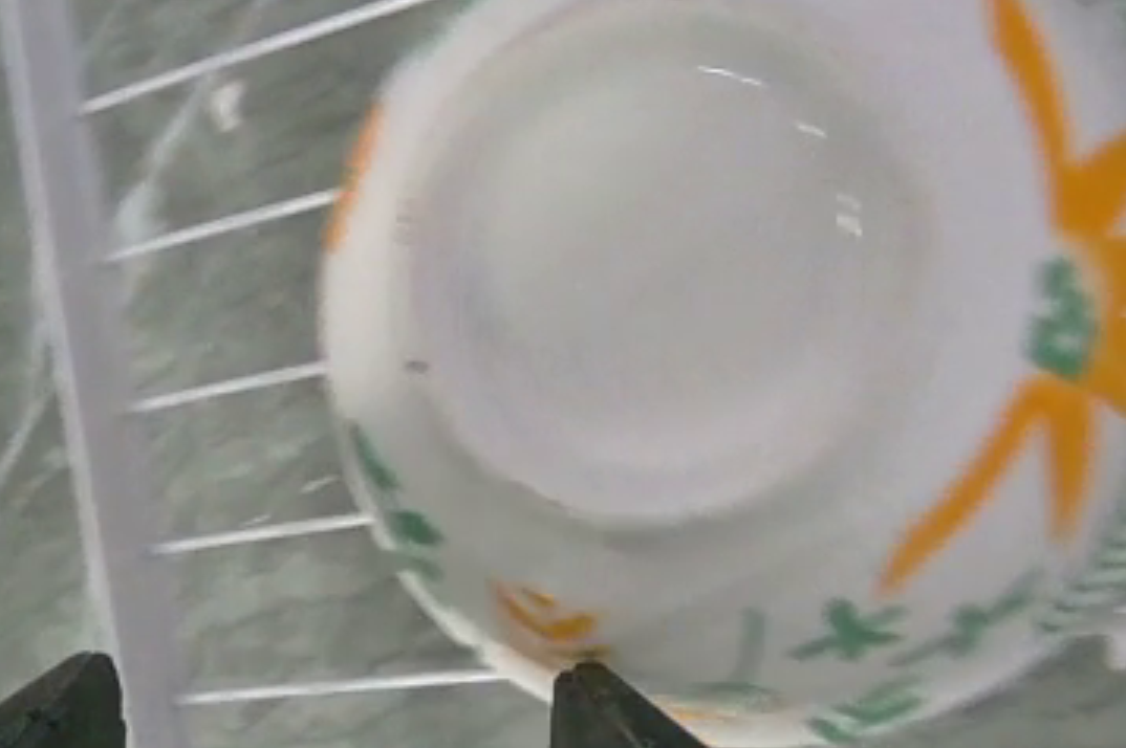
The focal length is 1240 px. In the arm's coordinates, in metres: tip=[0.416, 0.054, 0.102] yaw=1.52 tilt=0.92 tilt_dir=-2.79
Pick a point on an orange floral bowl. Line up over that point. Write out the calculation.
Orange floral bowl: pixel (787, 290)
Where the gripper would land: (592, 597)
Error right in the image: about 0.048 m
Error up in the image: about 0.044 m
Image right, in the arm's axes = (cos(yaw), sin(yaw)) = (cos(1.52), sin(1.52)) = (0.051, 0.999)
Image up, in the arm's axes = (-sin(yaw), cos(yaw)) = (-0.999, 0.051)
Move = error right * image right + error up * image up = 0.048 * (0.051, 0.999) + 0.044 * (-0.999, 0.051) = (-0.042, 0.050) m
Goal = tip + move = (0.416, 0.054) + (-0.042, 0.050) = (0.374, 0.104) m
Length of the move = sqrt((-0.042)^2 + 0.050^2) = 0.065 m
Lined up already (within 0.02 m)? 0.065 >= 0.02, so no
